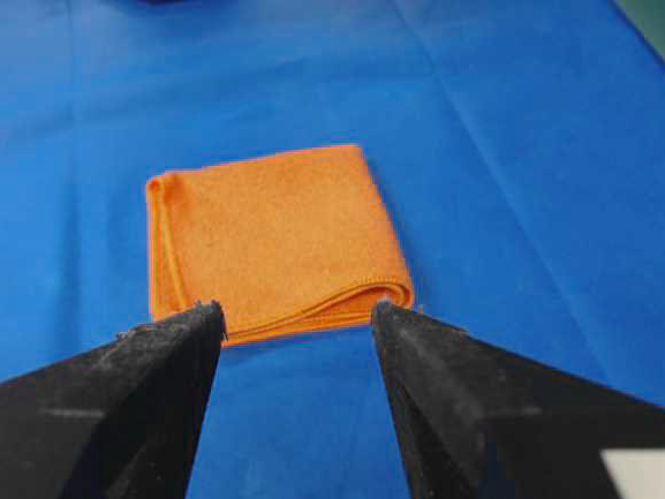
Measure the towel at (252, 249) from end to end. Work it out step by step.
True size ≈ 14.7 cm
Edge pixels: (150, 266), (392, 228)
Apparent size = √((392 - 150)² + (266 - 228)²) = 245 px
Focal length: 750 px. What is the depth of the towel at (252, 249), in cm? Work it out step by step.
Distance = focal length × true size / apparent size = 750 × 14.7 / 245 = 45.0 cm
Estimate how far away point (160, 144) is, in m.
0.55
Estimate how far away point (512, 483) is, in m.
0.08
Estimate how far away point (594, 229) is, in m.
0.45
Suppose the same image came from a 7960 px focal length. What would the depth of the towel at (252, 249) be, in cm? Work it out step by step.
Distance = focal length × true size / apparent size = 7960 × 14.7 / 245 = 477.6 cm
